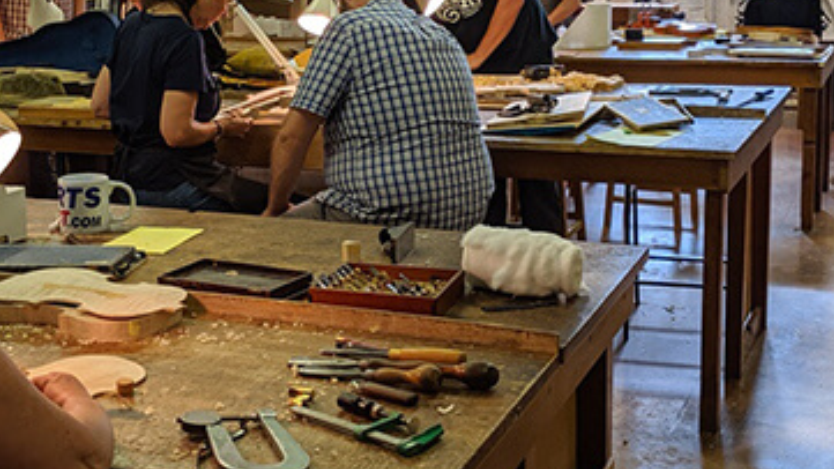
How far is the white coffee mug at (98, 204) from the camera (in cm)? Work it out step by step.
Endpoints: (58, 203), (137, 203)
Physical size: about 18.8 cm
Size in the image = 137 - 58 = 79 px
Focal length: about 1390 px
Depth = focal length * physical size / size in the image = 1390 * 18.8 / 79 = 330.8 cm
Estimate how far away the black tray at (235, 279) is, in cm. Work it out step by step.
Endpoints: (164, 272), (310, 286)
Physical size: about 29.6 cm
Size in the image = sqrt((310 - 164)^2 + (286 - 272)^2) = 147 px
Depth = focal length * physical size / size in the image = 1390 * 29.6 / 147 = 279.9 cm
